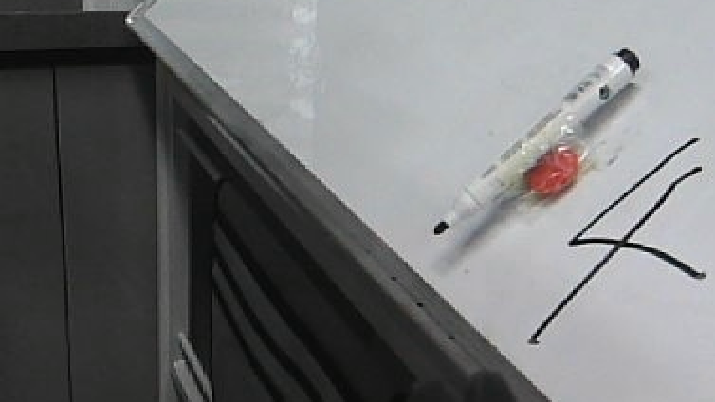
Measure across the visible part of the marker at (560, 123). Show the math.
Actual size ≈ 12.8 cm
Opposite edges: (445, 231), (634, 55)
Size in pixels = √((634 - 445)² + (231 - 55)²) = 258 px
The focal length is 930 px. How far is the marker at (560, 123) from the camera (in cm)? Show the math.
Distance from the camera = focal length × actual size / size in pixels = 930 × 12.8 / 258 = 46.1 cm
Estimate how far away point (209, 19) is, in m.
0.846
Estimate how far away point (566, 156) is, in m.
0.449
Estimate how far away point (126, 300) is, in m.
1.157
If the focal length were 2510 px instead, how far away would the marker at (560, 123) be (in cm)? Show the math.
Distance from the camera = focal length × actual size / size in pixels = 2510 × 12.8 / 258 = 124.5 cm
